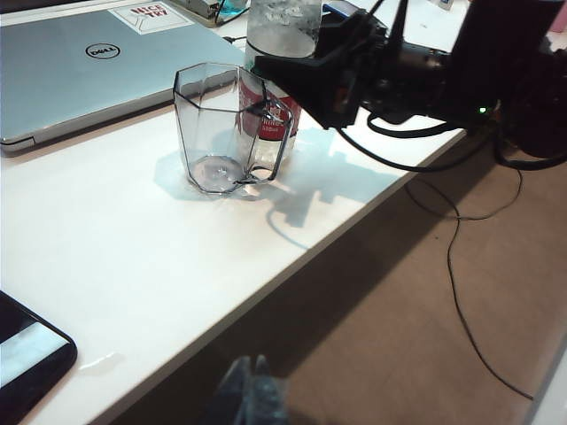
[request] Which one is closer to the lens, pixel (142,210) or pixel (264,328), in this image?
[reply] pixel (142,210)
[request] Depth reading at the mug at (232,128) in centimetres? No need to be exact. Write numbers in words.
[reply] thirty-four centimetres
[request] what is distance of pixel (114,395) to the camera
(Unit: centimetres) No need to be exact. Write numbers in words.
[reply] twenty-six centimetres
